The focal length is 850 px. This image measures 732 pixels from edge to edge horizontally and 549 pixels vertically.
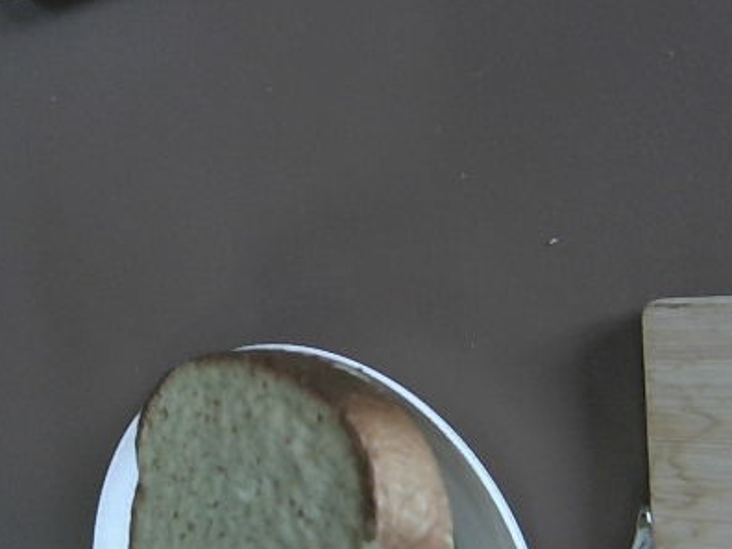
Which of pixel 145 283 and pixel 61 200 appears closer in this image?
pixel 145 283

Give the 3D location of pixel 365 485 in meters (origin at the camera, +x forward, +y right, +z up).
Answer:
(0.128, 0.000, -0.032)

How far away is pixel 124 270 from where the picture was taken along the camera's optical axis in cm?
38.8

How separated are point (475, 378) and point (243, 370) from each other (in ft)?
0.534

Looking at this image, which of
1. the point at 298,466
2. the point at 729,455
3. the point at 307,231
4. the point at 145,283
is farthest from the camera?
the point at 145,283

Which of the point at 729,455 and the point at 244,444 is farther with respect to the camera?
the point at 729,455

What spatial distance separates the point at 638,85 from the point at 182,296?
0.202 meters

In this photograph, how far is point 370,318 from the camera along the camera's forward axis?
0.325 metres

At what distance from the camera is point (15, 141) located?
1.396ft

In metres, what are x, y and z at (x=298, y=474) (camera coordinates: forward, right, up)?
(0.140, -0.011, -0.033)

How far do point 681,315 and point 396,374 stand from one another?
10.5 cm

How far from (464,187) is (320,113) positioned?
2.67 inches

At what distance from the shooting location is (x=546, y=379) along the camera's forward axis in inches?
11.48

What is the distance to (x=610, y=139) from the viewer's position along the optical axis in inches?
11.14

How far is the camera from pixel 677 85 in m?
0.274

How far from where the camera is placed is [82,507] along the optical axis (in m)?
0.403

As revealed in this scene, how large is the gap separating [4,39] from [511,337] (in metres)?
0.302

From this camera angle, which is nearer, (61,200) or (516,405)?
(516,405)

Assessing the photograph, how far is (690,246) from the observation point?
271 mm

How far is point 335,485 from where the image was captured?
0.133 metres

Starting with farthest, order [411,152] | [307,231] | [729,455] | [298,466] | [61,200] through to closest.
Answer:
1. [61,200]
2. [307,231]
3. [411,152]
4. [729,455]
5. [298,466]

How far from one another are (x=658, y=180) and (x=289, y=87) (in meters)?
0.146

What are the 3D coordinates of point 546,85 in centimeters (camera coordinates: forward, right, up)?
(29.3, 5.9, 6.2)
